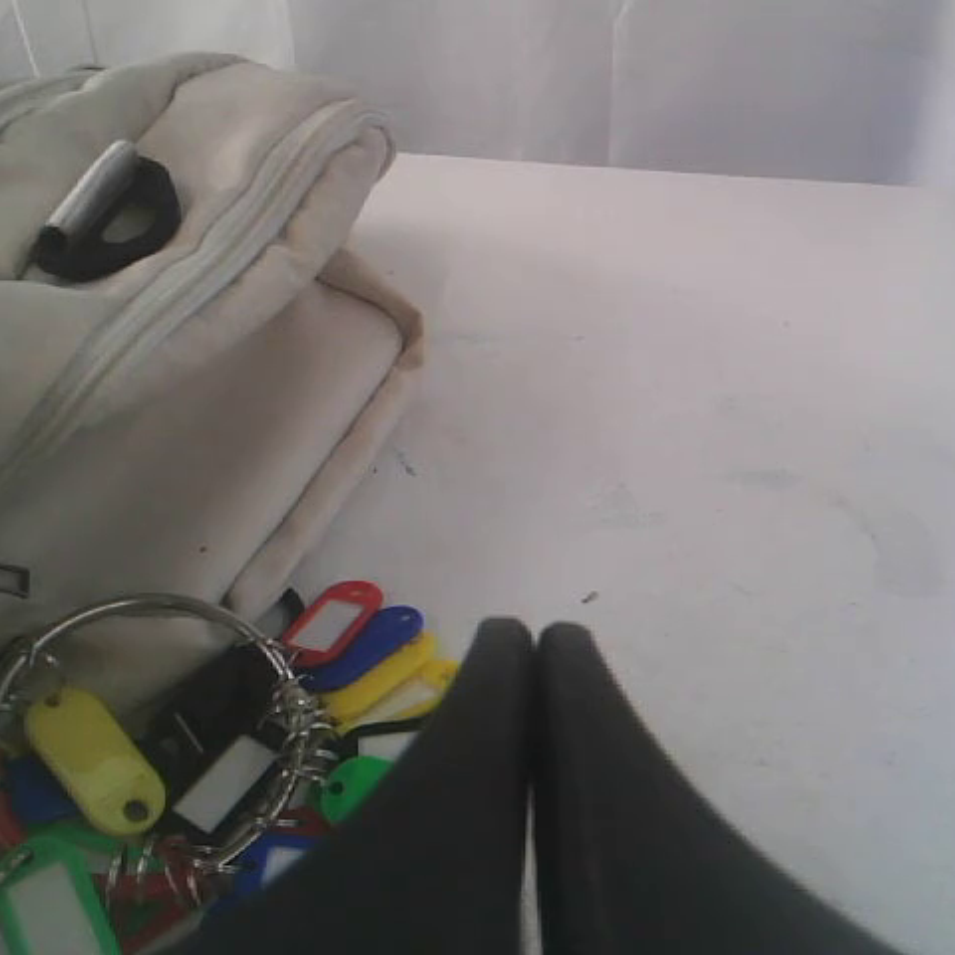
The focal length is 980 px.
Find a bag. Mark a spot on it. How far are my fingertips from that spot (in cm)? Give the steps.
Where the fingertips would meet: pixel (529, 698), depth ≈ 12.0 cm
Bag: pixel (154, 426), depth ≈ 33.5 cm
Forward = object depth - fingertip depth = 33.5 - 12.0 = 21.5 cm
Right of the fingertips ≈ -12.9 cm
Down from the fingertips ≈ -3.6 cm
Straight-line distance = sqrt(forward^2 + right^2 + down^2) = sqrt(21.5^2 + (-12.9)^2 + (-3.6)^2) = 25.3 cm
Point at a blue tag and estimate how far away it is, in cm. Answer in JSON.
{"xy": [392, 625], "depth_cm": 32.8}
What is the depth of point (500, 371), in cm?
47.4
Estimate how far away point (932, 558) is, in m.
0.376
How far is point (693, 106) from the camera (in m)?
0.727
